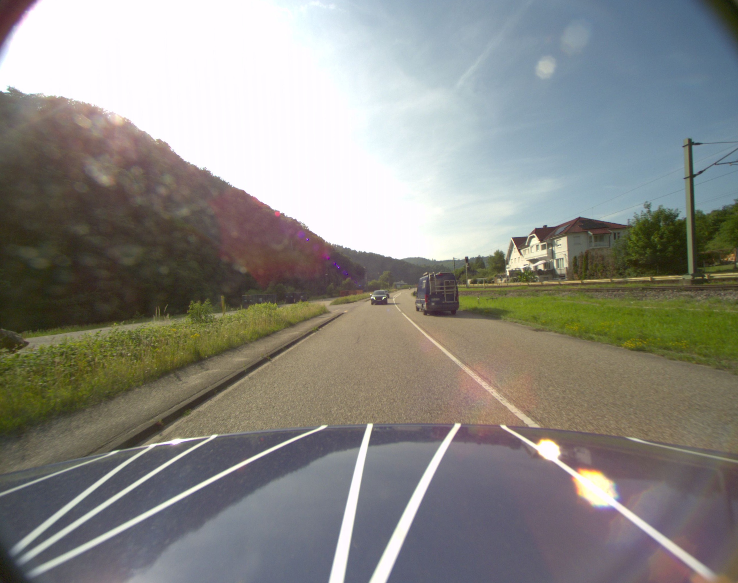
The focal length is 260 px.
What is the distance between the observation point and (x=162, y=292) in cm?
7860

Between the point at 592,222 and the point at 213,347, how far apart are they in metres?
62.6

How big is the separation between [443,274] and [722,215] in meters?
57.5

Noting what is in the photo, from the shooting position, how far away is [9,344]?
569 cm

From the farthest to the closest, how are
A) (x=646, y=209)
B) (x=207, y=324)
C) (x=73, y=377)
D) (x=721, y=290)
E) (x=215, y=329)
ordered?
(x=646, y=209)
(x=721, y=290)
(x=207, y=324)
(x=215, y=329)
(x=73, y=377)

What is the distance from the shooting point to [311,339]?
30.6 ft

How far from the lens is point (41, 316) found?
5007 centimetres

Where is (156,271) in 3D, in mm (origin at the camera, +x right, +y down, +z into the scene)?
(-65525, -7068, 79253)

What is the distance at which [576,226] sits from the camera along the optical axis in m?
47.4

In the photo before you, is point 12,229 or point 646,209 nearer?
point 646,209

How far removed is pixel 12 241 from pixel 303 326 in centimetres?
8463

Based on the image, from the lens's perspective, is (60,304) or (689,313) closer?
(689,313)

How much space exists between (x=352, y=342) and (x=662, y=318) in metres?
9.96

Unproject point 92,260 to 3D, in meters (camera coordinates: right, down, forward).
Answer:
(-67.91, -8.34, 63.25)

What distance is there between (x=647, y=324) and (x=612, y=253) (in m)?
30.6

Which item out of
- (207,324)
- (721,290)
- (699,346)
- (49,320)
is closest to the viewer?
(699,346)

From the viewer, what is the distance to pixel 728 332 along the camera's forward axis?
19.4 ft

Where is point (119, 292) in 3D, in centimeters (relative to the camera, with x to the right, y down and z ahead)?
(-7216, -53, 7457)

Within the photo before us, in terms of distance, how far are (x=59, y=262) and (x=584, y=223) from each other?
108 meters

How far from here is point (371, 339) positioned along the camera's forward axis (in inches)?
357

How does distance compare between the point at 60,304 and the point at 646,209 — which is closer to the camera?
the point at 646,209

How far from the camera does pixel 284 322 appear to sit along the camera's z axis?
1177 centimetres

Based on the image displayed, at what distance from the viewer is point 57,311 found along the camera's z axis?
56679mm
